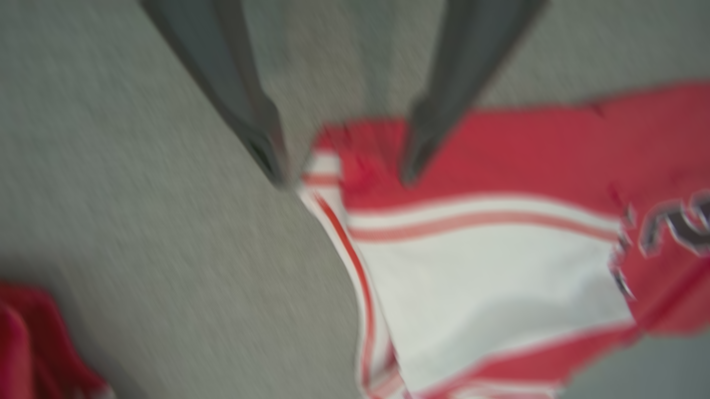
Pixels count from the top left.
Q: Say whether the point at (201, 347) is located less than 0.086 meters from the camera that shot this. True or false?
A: false
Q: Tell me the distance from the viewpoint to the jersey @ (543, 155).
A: 0.140 meters
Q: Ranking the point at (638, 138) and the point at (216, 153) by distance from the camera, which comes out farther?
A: the point at (638, 138)
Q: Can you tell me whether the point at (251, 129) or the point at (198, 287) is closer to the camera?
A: the point at (251, 129)
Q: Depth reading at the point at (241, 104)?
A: 0.074 meters
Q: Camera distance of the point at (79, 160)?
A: 0.109 meters
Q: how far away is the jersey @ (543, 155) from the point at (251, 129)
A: 0.141 meters
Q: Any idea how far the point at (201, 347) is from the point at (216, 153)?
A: 0.114 meters
